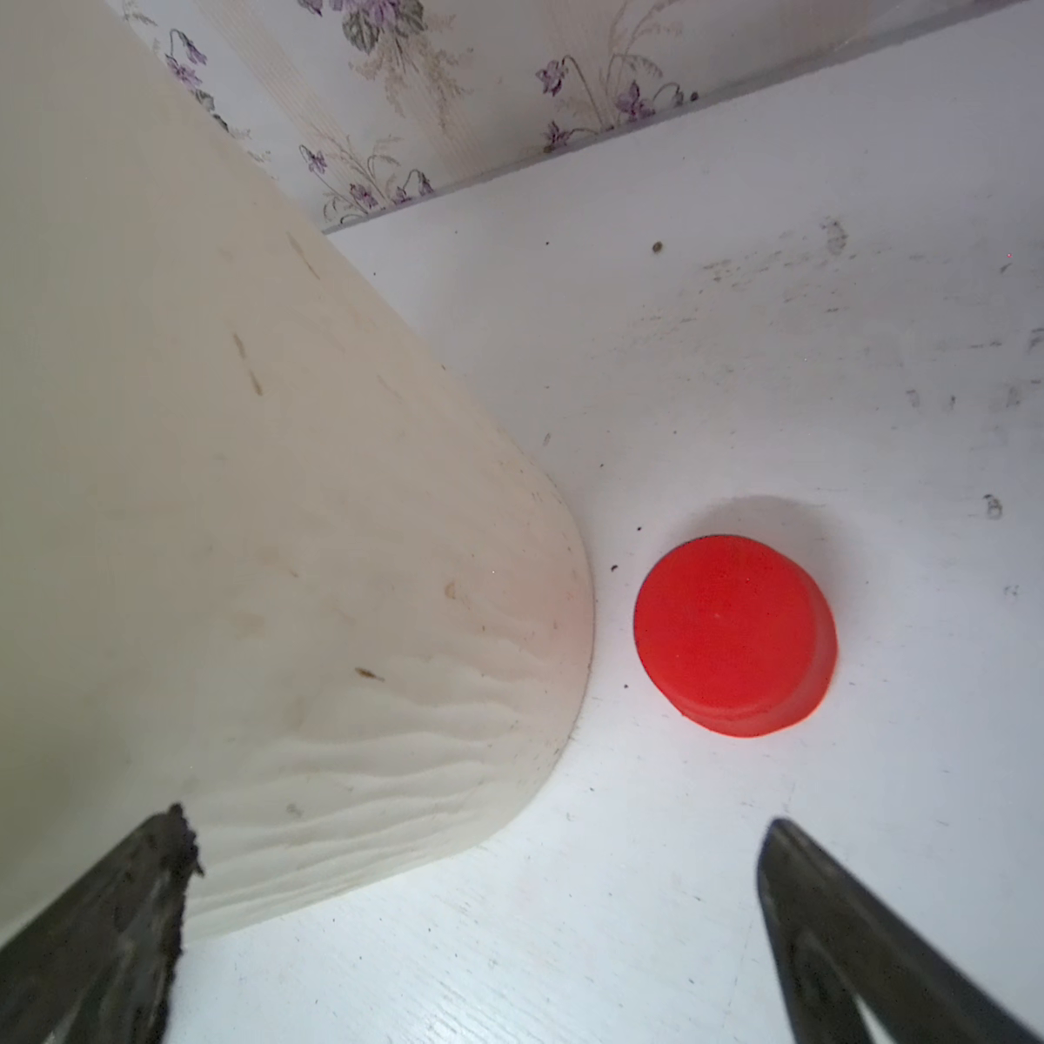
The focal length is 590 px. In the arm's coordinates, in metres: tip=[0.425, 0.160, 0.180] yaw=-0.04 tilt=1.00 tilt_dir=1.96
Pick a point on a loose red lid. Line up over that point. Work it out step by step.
Loose red lid: at (733, 633)
Where the gripper would land: (709, 817)
Gap right in the image ≈ 0.025 m
Gap up in the image ≈ 0.057 m
Image right, in the arm's axes = (cos(yaw), sin(yaw)) = (cos(-0.04), sin(-0.04)) = (0.999, -0.040)
Image up, in the arm's axes = (-sin(yaw), cos(yaw)) = (0.040, 0.999)
Move = gap right * image right + gap up * image up = 0.025 * (0.999, -0.040) + 0.057 * (0.040, 0.999) = (0.027, 0.056) m
Target = tip + move = (0.425, 0.160) + (0.027, 0.056) = (0.452, 0.216) m
Length of the move = sqrt(0.027^2 + 0.056^2) = 0.062 m
Lined up already (within 0.02 m)? 0.062 >= 0.02, so no
